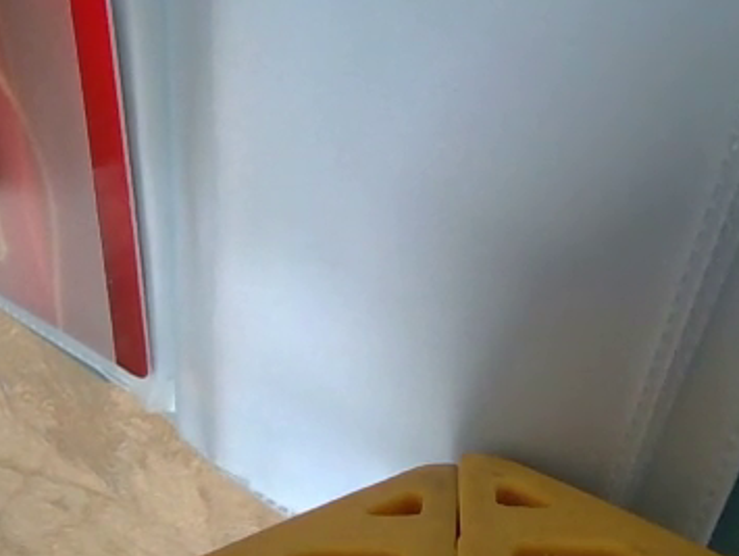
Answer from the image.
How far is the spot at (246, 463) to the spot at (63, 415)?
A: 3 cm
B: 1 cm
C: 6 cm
C
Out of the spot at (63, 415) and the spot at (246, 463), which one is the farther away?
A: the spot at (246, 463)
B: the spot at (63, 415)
B
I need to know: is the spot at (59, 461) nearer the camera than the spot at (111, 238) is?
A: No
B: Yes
A
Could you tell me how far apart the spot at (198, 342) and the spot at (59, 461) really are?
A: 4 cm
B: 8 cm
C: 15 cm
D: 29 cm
B
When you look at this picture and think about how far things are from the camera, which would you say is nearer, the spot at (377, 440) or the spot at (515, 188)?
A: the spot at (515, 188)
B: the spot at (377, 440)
A
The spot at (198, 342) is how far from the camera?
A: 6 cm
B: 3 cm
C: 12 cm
C
